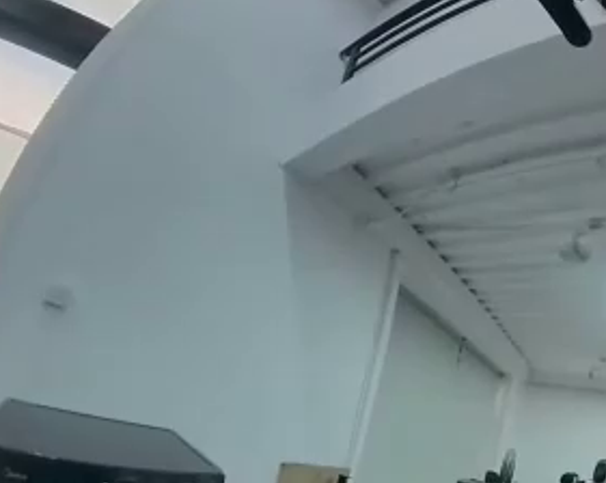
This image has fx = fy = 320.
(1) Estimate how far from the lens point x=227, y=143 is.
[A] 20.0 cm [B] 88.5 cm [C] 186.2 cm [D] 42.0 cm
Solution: C
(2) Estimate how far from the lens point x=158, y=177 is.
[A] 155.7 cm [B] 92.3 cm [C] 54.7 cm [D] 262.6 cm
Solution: A
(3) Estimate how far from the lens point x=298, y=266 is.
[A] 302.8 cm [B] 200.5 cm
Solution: B
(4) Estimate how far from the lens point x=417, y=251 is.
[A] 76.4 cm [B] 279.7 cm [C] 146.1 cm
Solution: B
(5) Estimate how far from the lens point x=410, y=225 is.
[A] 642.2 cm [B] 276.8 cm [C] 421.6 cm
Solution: B
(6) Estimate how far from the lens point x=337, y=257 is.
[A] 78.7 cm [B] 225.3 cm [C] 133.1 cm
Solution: B
